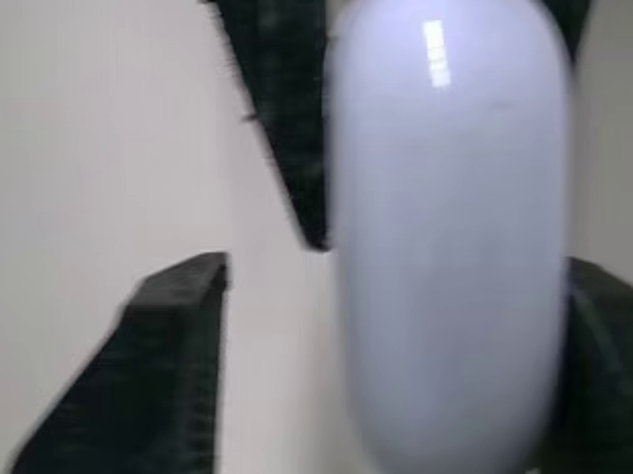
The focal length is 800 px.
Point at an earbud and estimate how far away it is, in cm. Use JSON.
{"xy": [448, 64], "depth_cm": 6.5}
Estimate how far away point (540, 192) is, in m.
0.066
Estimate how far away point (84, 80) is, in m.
0.177
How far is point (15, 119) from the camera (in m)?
0.178
